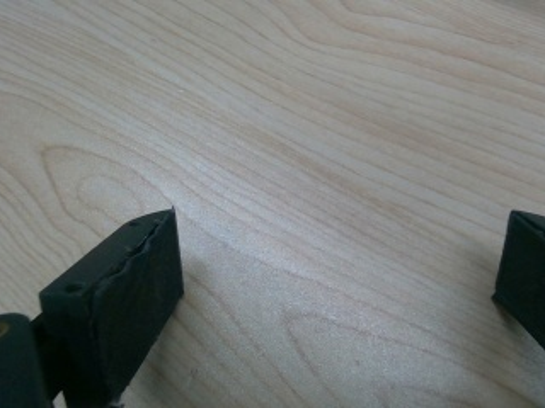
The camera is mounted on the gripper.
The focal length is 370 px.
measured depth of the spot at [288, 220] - 11.0 centimeters
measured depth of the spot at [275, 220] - 11.1 centimeters
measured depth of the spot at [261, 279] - 10.3 centimeters
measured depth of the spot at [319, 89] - 13.4 centimeters
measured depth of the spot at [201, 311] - 10.0 centimeters
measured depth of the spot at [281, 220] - 11.0 centimeters
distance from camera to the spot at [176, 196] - 11.8 centimeters
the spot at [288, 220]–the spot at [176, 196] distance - 3.6 centimeters
